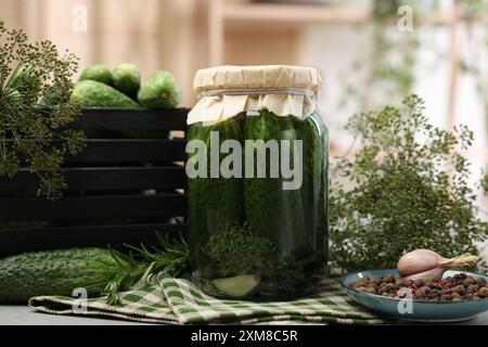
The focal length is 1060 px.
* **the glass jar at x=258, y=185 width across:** 10.1 centimetres.
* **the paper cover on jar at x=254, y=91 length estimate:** 9.0 centimetres.
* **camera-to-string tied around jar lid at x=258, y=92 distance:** 78.5 centimetres.
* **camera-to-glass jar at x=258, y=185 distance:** 77.9 centimetres.
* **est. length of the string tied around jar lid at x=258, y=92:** 8.7 centimetres.
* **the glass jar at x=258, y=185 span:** 17.2 centimetres.
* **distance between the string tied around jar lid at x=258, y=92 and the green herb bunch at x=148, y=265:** 17.6 centimetres.
